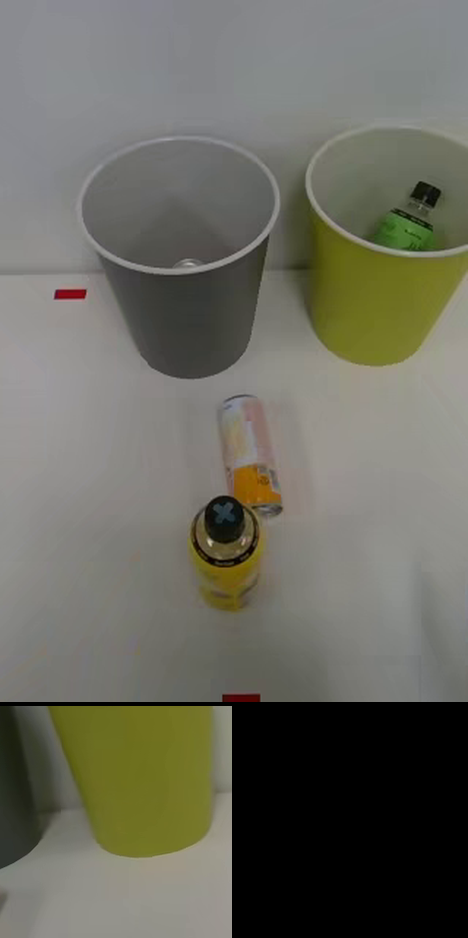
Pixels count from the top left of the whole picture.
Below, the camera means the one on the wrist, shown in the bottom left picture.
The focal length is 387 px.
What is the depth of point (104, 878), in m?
0.43
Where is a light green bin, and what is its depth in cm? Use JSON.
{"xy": [134, 737], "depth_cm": 37.7}
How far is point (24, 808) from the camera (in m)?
0.49
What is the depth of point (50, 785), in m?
0.60
